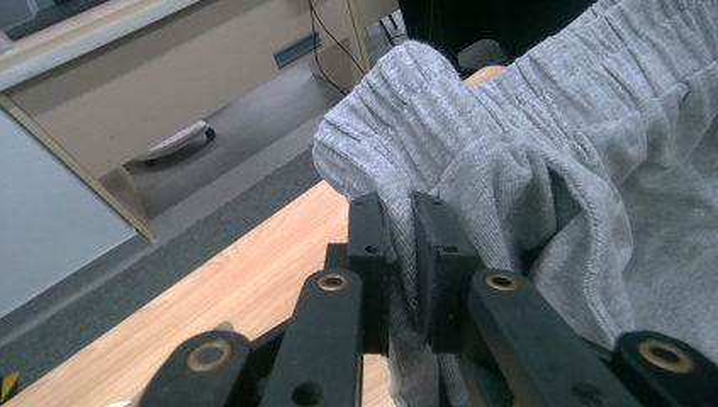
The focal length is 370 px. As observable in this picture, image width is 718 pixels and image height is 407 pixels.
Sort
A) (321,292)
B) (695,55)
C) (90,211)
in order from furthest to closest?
(90,211) → (695,55) → (321,292)

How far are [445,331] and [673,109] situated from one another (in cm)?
16.7

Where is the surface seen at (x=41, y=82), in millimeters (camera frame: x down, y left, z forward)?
(-356, 930, 1072)

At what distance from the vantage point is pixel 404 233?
0.096 meters

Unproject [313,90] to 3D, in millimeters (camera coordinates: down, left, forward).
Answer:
(-617, 250, 2012)

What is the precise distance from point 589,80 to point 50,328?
5.621 ft

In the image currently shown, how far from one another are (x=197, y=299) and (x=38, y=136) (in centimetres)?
110.0

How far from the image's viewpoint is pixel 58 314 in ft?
4.359

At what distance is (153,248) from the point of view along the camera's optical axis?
4.720 feet

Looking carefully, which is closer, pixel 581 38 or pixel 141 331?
pixel 581 38

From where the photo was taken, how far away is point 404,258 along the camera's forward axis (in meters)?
0.095

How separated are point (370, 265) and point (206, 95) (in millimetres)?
1471

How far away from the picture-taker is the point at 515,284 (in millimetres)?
69

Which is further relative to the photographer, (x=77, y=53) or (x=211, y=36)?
(x=211, y=36)

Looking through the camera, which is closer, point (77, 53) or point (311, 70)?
point (77, 53)

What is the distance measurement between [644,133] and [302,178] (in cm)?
138.1

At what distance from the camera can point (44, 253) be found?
1.273 m

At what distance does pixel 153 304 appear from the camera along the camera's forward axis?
16.77 inches

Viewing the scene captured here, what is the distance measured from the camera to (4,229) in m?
1.168

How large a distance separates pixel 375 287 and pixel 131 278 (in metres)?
1.554

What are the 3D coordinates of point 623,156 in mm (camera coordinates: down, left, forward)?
(-20, -115, 159)

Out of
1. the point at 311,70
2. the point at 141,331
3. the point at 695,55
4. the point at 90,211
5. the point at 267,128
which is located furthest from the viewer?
the point at 311,70

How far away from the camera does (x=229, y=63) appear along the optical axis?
1.355 meters
